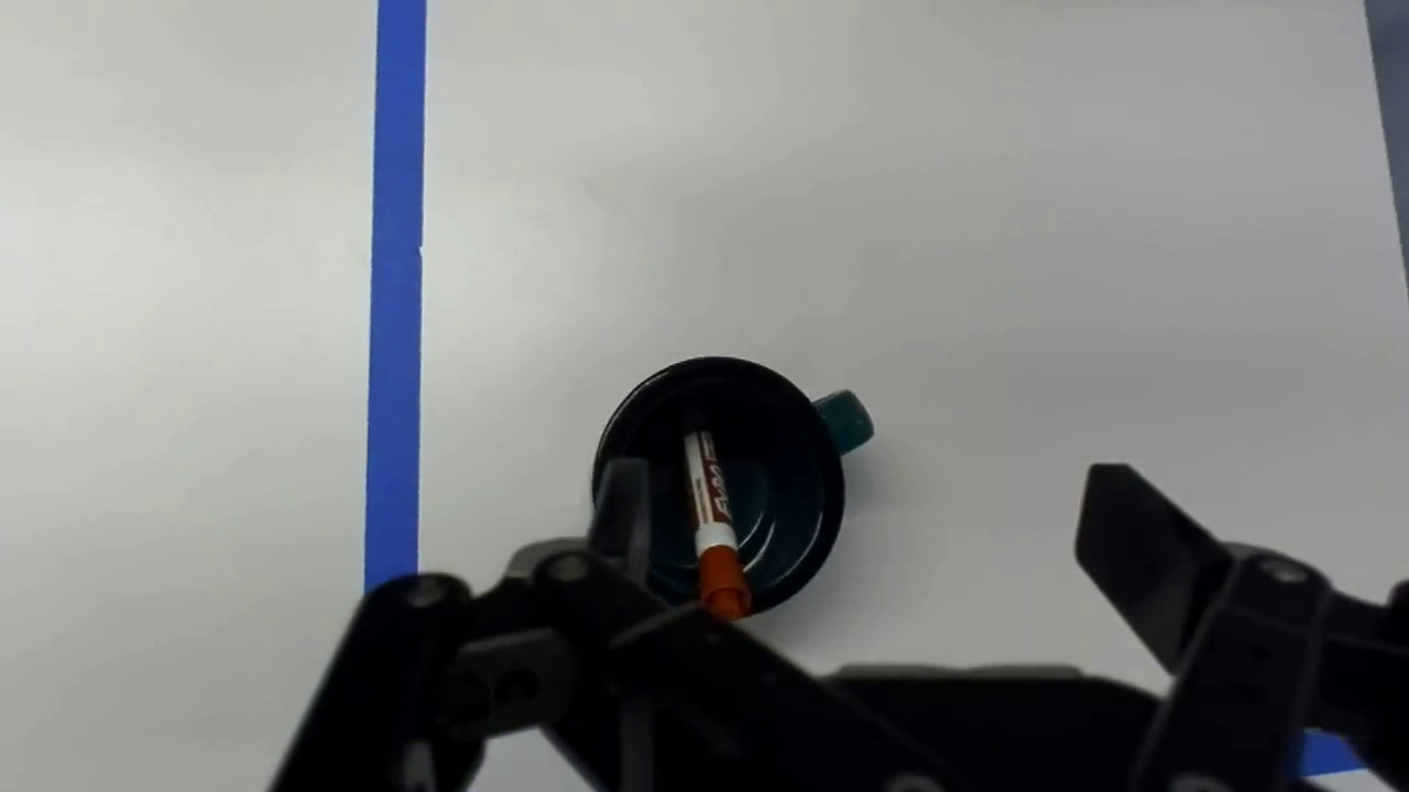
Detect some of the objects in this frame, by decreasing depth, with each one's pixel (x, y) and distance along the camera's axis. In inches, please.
1. dark teal mug: [781, 450], 14.4 in
2. orange marker: [724, 592], 11.9 in

